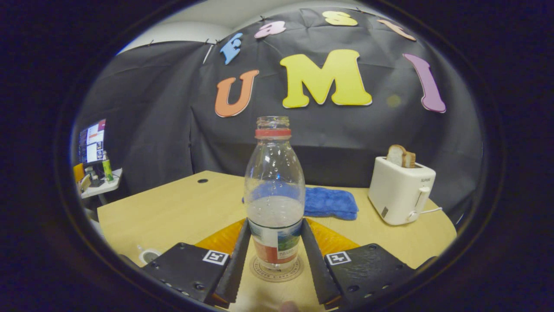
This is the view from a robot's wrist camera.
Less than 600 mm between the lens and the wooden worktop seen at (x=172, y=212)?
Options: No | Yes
Yes
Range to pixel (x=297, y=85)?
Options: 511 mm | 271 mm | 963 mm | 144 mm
511 mm
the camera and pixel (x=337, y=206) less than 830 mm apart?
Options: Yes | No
Yes
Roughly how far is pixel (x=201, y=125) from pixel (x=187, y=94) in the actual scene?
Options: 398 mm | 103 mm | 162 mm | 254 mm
398 mm
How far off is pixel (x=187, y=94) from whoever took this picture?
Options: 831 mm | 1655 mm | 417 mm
831 mm
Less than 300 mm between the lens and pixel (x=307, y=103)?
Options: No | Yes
No
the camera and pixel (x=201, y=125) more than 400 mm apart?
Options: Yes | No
Yes
